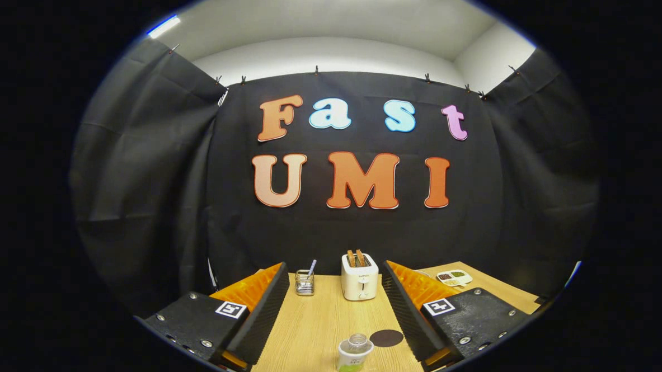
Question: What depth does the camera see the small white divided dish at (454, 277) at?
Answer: 22.9 inches

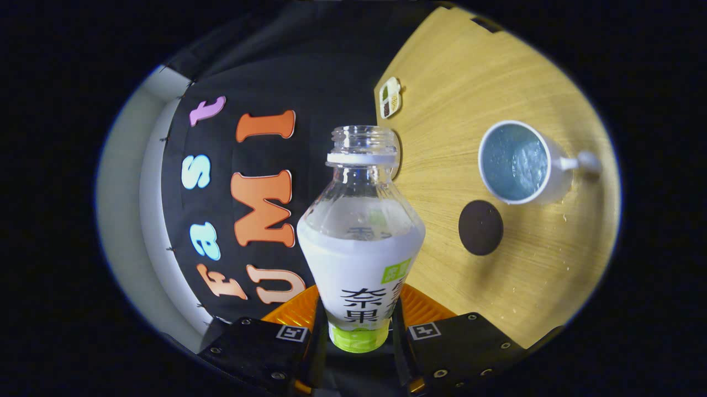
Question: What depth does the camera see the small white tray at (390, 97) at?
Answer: 20.0 inches

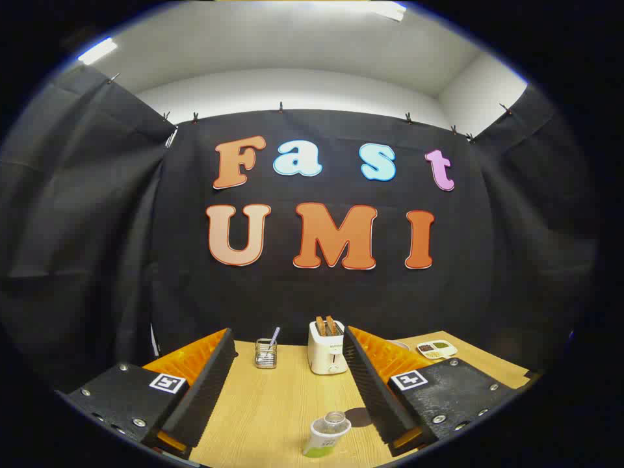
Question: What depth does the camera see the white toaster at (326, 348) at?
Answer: 20.1 inches

